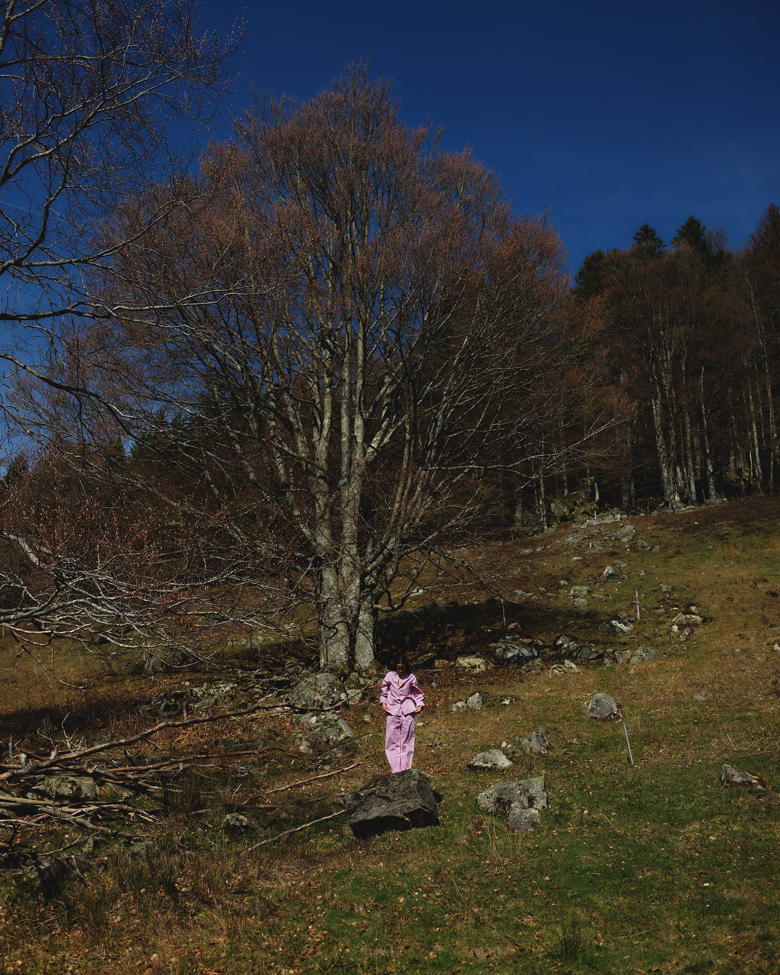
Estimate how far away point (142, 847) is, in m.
6.82
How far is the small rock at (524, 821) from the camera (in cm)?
760.2
